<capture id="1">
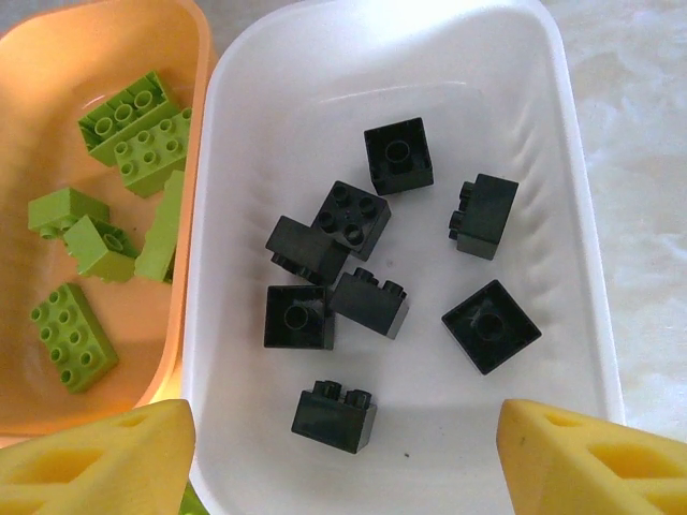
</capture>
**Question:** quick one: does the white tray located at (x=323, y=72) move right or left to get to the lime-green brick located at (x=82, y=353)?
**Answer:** left

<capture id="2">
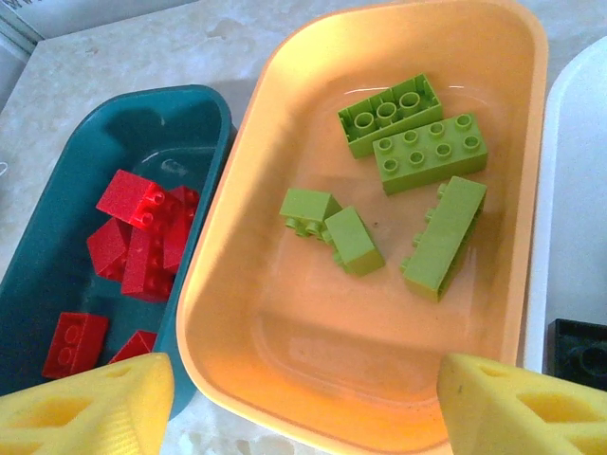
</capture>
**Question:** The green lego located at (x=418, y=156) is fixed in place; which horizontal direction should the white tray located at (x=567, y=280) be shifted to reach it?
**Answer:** left

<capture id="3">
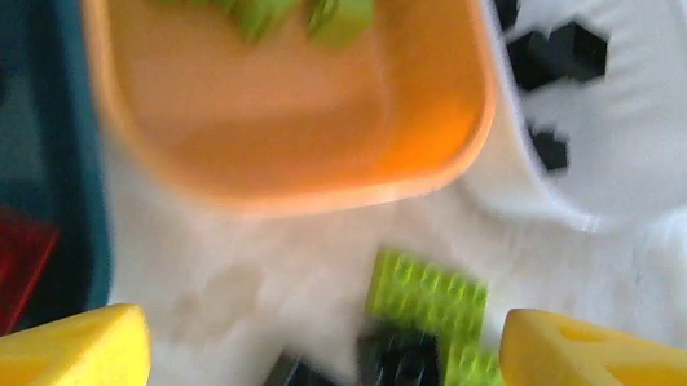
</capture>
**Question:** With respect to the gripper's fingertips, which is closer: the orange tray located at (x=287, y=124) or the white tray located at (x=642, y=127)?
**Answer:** the orange tray

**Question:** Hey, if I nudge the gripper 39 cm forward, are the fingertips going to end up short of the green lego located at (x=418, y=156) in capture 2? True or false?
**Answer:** false

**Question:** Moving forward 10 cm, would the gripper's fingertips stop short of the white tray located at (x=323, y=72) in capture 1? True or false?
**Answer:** true

